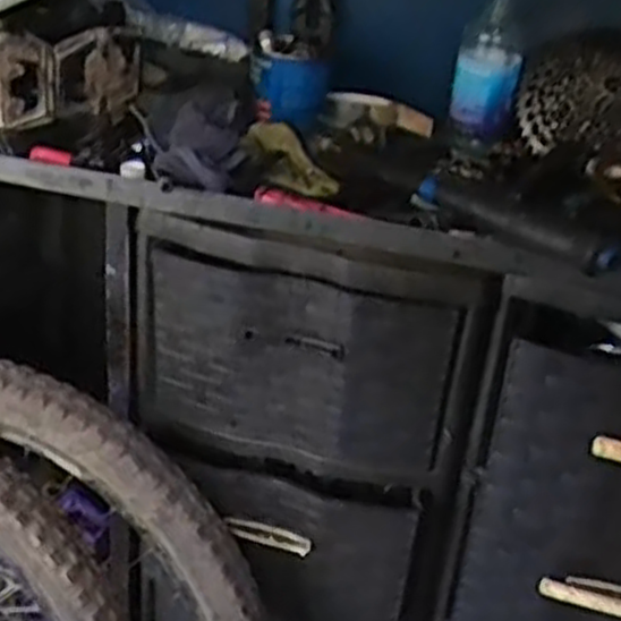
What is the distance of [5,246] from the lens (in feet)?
4.54

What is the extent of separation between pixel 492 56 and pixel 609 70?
0.450 feet

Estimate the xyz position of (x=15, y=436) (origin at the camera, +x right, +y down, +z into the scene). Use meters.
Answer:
(-0.286, 0.122, 0.861)

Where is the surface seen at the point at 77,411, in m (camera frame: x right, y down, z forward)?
(-0.221, 0.096, 0.844)

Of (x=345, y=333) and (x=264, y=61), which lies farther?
(x=264, y=61)

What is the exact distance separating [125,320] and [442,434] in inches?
13.29

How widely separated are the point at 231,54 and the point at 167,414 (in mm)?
489

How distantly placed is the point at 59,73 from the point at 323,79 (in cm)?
30.9

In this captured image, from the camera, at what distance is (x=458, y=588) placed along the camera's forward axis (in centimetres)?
92.3

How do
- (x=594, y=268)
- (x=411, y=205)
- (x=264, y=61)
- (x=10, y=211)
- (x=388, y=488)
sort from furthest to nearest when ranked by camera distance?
1. (x=10, y=211)
2. (x=264, y=61)
3. (x=388, y=488)
4. (x=411, y=205)
5. (x=594, y=268)

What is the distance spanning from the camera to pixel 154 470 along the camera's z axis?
33.08 inches

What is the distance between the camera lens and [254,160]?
83.7 centimetres

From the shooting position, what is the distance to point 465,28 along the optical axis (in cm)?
108.6

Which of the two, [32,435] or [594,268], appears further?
[32,435]

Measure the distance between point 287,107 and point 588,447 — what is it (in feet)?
1.78

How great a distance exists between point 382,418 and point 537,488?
0.16 m

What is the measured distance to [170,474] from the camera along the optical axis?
2.766 feet

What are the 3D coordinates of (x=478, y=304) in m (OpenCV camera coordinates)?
(0.152, -0.006, 0.805)

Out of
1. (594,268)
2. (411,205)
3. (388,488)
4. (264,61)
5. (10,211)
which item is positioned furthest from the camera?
(10,211)

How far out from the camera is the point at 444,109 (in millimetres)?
1130

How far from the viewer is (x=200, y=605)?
85.3 cm

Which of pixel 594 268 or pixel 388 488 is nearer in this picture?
pixel 594 268

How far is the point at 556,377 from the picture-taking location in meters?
0.70
